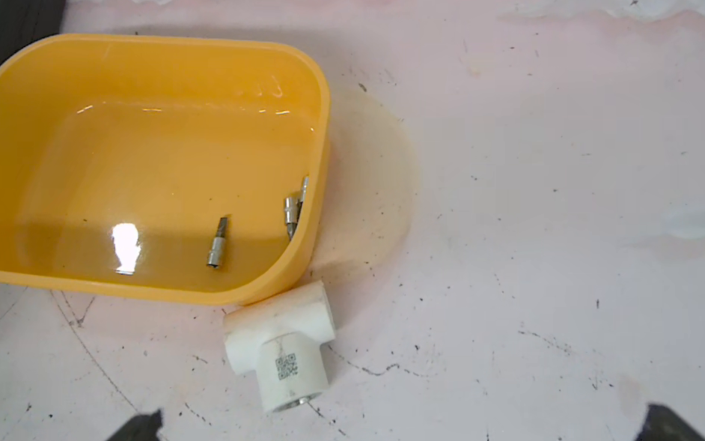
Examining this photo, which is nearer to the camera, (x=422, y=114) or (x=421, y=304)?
(x=421, y=304)

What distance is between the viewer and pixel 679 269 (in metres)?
0.31

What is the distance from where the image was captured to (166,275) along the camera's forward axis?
35.9 centimetres

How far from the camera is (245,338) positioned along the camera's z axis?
11.87 inches

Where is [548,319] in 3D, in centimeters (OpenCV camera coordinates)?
(12.3, 5.5, 31.3)

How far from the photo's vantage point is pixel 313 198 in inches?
11.50

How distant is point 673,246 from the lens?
31.3cm

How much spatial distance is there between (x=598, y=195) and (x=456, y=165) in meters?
0.10

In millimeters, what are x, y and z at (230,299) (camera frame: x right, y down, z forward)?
(-63, 37, 280)

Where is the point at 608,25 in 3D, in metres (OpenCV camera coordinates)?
(0.207, -0.146, 0.372)

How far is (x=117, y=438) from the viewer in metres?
0.09

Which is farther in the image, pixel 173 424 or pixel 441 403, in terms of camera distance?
pixel 173 424

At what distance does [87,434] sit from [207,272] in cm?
10.8

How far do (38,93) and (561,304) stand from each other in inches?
15.53

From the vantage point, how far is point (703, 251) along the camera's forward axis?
1.014 ft

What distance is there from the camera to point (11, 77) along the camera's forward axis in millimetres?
365

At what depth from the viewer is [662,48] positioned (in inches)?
14.10

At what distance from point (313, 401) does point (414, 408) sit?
0.197 feet

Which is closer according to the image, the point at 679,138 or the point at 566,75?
the point at 679,138

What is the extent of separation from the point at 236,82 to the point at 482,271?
0.710 ft

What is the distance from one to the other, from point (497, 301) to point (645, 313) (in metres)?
0.09

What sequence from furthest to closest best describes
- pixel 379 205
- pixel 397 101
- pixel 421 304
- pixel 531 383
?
pixel 397 101 → pixel 379 205 → pixel 421 304 → pixel 531 383

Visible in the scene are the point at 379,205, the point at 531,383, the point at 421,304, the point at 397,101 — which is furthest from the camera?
the point at 397,101
